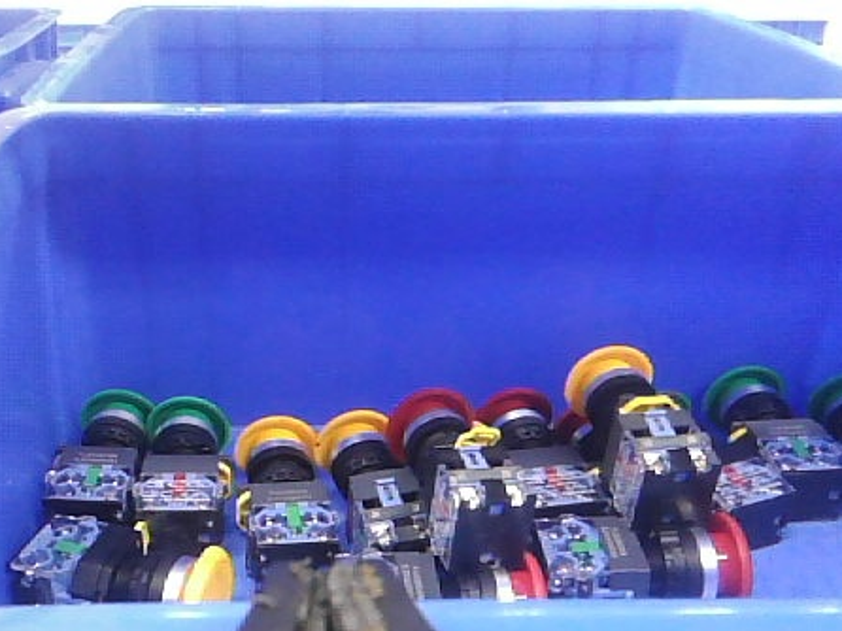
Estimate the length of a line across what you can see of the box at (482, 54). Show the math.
True size ≈ 41.2 cm
Edge pixels: (66, 56), (827, 53)
Size in pixels = √((827 - 66)² + (56 - 53)²) = 761 px
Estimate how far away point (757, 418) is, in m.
0.433
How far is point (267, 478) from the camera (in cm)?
39.0
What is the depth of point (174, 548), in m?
0.370
